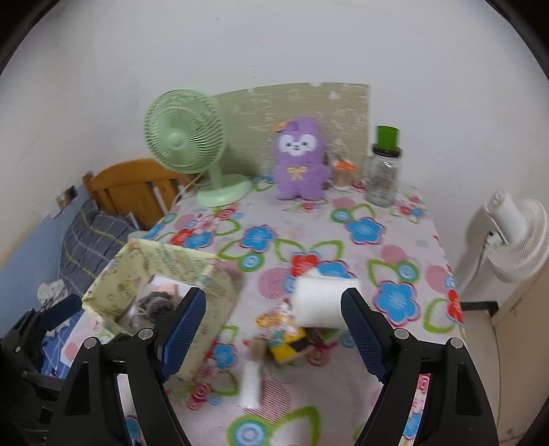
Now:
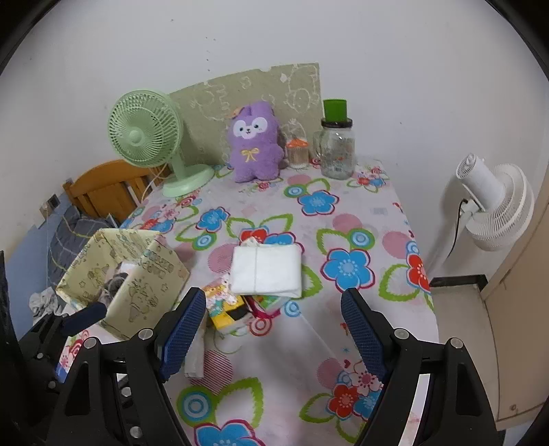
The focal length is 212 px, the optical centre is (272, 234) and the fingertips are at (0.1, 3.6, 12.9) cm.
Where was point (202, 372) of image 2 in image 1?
[259, 402]
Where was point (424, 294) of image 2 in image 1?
[459, 327]
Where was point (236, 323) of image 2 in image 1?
[297, 354]
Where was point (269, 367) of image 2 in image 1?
[326, 396]
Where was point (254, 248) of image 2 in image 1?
[318, 280]
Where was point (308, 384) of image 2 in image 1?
[362, 410]
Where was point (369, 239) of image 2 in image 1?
[414, 273]
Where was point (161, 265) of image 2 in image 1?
[216, 292]
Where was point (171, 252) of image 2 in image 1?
[226, 277]
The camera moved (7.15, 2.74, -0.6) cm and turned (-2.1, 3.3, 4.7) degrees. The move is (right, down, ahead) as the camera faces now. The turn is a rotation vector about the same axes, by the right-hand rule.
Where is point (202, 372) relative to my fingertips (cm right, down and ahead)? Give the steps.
Match in image 1: (259, 402)
Lens distortion: too large to triangulate
Depth by eye ≈ 19.7 cm
Right of the camera ≈ -8.1 cm
Down from the camera ≈ 15.8 cm
From the fingertips = (right, down, depth) - fingertips = (-8.1, 15.8, 19.7) - (0.1, 3.6, 12.9) = (-8.2, 12.2, 6.8) cm
Between the fingers? no
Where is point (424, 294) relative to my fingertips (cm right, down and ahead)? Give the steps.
Match in image 1: (459, 327)
Lens distortion: too large to triangulate
Depth by eye ≈ 23.1 cm
Right of the camera ≈ 21.1 cm
Down from the camera ≈ 8.3 cm
From the fingertips = (right, down, depth) - fingertips = (21.1, 8.3, 23.1) - (0.1, 3.6, 12.9) = (21.0, 4.7, 10.2) cm
Between the fingers? no
